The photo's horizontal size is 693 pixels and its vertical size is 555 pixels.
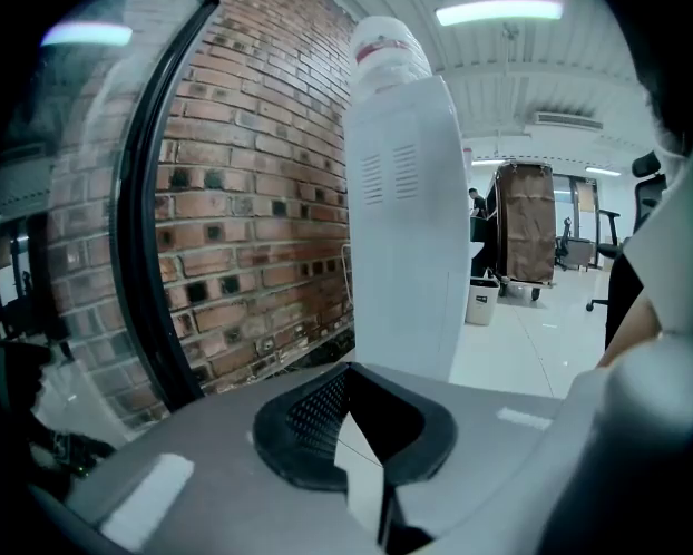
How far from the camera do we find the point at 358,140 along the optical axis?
1.159ft

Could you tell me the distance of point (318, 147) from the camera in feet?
1.616

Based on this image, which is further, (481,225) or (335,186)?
(481,225)

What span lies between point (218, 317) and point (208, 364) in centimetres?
11.9

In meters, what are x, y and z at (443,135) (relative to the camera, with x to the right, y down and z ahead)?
(0.189, -0.276, 0.242)

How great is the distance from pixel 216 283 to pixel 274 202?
0.825 ft

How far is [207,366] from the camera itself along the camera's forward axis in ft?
0.961

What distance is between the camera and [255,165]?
1.143ft

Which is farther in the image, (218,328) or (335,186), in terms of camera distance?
(335,186)

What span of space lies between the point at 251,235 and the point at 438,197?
419 millimetres

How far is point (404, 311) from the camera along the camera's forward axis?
373 millimetres

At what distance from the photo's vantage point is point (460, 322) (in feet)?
0.977

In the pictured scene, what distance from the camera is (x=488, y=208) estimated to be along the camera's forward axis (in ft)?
5.333

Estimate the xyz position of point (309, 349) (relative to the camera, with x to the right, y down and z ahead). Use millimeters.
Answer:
(-125, 241, 530)

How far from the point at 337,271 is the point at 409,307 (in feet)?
1.079

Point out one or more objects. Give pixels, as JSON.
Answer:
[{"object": "water dispenser", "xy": [403, 218]}]

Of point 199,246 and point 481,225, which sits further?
point 481,225

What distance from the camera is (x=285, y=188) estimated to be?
42.6 cm
